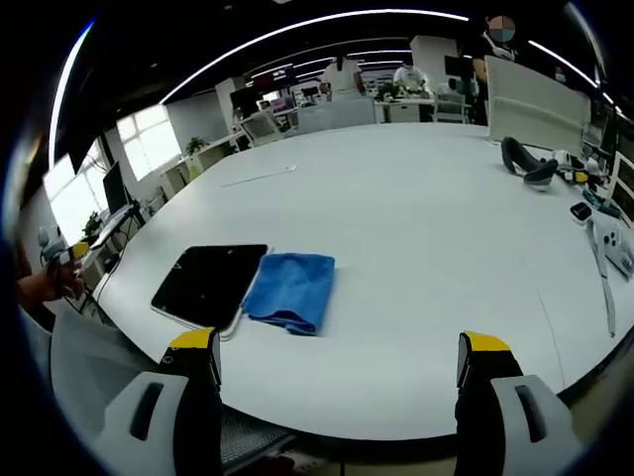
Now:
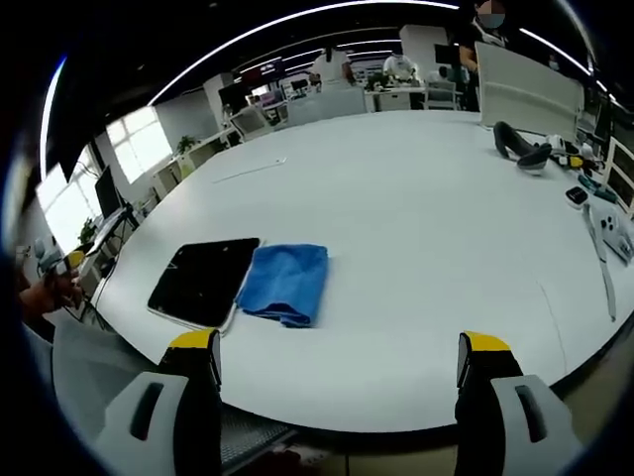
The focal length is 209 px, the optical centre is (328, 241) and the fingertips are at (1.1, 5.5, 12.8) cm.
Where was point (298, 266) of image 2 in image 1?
[305, 276]
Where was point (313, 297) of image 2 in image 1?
[319, 306]
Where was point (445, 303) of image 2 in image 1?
[447, 314]
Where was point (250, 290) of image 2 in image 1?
[256, 296]
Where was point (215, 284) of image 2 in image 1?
[220, 287]
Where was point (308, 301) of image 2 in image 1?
[314, 310]
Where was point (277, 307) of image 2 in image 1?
[283, 314]
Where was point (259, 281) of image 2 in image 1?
[265, 288]
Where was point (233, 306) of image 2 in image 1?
[239, 311]
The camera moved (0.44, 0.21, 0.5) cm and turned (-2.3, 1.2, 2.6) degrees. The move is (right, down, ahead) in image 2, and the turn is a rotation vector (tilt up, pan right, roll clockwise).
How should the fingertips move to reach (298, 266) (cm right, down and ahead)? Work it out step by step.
Match in image 1: (305, 276)
Lens distortion: small
With the camera's turn undone = (305, 276) rotated by (2.3, -1.2, -2.6) degrees = (302, 269)
Disparity in x = 302 - 298 = 4 px, too small to triangulate
Depth by eye: about 23.6 cm
Right of the camera = (x - centre x) * depth / focal length = (298 - 328) * 23.6 / 209 = -3.4 cm
Down from the camera = (y - centre y) * depth / focal length = (266 - 241) * 23.6 / 209 = 2.8 cm
From the fingertips = (right, down, depth) - fingertips = (-3.4, 2.8, 23.6) - (1.1, 5.5, 12.8) = (-4.5, -2.7, 10.8) cm
Would closing now pinch that exact spot? no
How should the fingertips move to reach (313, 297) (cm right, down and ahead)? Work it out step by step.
Match in image 1: (319, 306)
Lens distortion: small
With the camera's turn undone = (319, 306) rotated by (2.3, -1.2, -2.6) degrees = (317, 297)
Disparity in x = 317 - 313 = 4 px, too small to triangulate
Depth by eye: about 20.9 cm
Right of the camera = (x - centre x) * depth / focal length = (313 - 328) * 20.9 / 209 = -1.5 cm
Down from the camera = (y - centre y) * depth / focal length = (297 - 241) * 20.9 / 209 = 5.6 cm
From the fingertips = (right, down, depth) - fingertips = (-1.5, 5.6, 20.9) - (1.1, 5.5, 12.8) = (-2.6, 0.1, 8.1) cm
Would closing now pinch that exact spot? no
